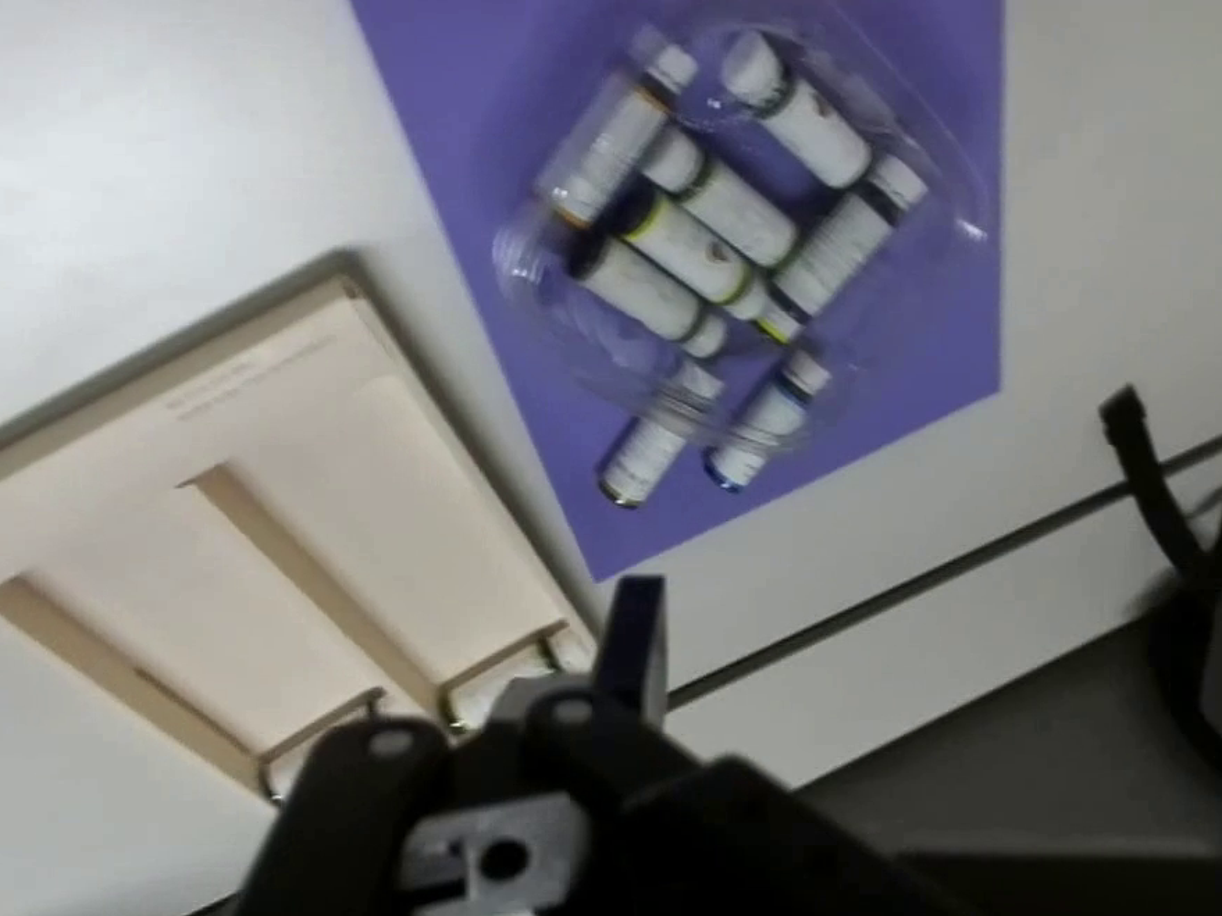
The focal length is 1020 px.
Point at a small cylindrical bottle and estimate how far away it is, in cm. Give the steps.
Location: (683, 168)
Edge pixels: (652, 146), (789, 252)
Span in the image = sqrt((789 - 652)^2 + (252 - 146)^2) = 173 px
Real span: about 7.5 cm
Depth = focal length * real span / span in the image = 1020 * 7.5 / 173 = 44.2 cm
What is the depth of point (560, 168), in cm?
38.8
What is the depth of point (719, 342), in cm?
46.4
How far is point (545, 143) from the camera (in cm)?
39.9
